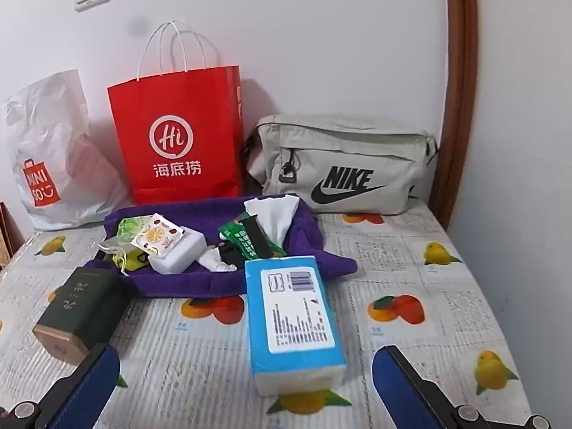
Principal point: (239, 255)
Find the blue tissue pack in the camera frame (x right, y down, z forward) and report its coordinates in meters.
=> 0.047, 0.061, 0.301
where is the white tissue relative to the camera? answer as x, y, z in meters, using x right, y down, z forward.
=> 0.042, -0.074, 0.480
